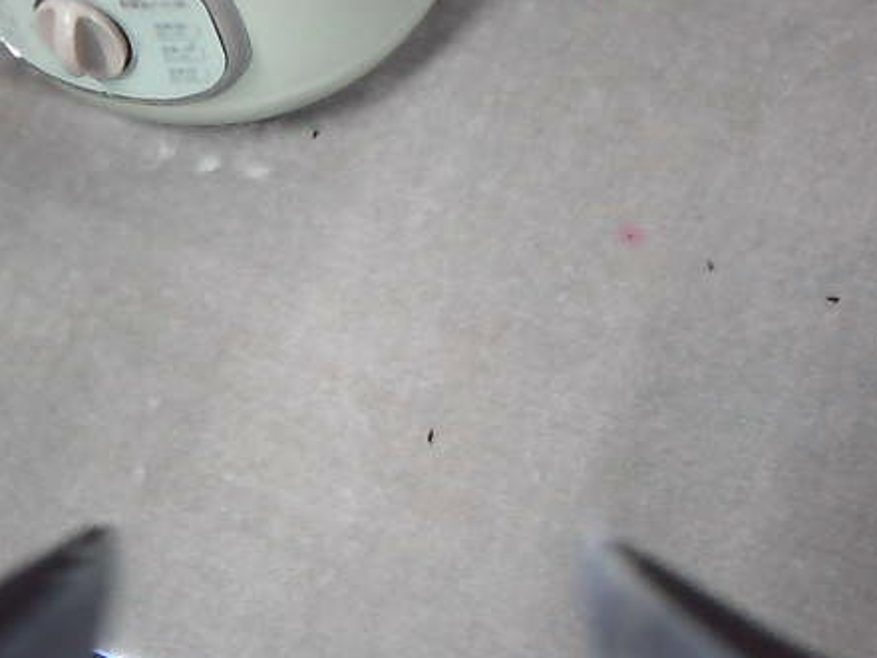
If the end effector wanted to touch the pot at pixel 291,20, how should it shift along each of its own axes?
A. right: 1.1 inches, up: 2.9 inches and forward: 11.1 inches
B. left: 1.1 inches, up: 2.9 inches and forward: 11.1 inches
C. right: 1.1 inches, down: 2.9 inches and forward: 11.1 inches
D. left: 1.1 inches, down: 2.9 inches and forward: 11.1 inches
B

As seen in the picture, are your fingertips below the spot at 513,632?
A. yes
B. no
B

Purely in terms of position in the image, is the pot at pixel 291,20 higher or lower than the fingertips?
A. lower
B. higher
B

